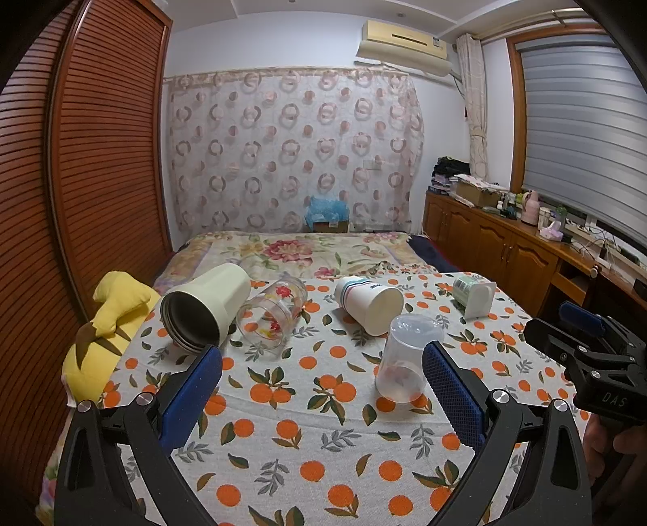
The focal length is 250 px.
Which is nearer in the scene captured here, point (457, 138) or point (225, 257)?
point (225, 257)

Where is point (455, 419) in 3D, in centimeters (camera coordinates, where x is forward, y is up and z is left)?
(7.1, -5.4, -4.9)

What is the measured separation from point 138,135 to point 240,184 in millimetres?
1241

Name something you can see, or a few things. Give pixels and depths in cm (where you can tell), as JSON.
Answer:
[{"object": "cream tumbler", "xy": [206, 309]}, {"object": "slatted wardrobe", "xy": [81, 182]}, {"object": "wooden cabinet", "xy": [505, 242], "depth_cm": 128.1}, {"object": "floral bedspread", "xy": [307, 252], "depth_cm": 130.7}, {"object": "yellow plush toy", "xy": [107, 336]}, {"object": "white-and-green bottle", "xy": [475, 293], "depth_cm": 34.8}]

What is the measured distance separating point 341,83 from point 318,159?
29.69 inches

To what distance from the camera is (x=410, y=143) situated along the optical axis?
1970 millimetres

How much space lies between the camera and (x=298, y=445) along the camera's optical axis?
0.187m

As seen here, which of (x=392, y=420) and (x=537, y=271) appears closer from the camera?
(x=392, y=420)

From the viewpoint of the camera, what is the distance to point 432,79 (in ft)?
5.565

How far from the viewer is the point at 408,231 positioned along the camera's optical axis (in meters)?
2.300

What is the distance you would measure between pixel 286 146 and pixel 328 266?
4.429 feet

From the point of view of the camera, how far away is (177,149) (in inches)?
68.31

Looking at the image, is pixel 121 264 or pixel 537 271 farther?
pixel 537 271

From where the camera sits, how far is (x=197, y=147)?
1.772 meters

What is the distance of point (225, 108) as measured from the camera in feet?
5.446

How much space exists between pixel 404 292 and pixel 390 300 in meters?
0.135

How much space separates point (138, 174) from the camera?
83.8 centimetres

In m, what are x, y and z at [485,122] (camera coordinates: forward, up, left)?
(1.576, 1.381, -1.474)
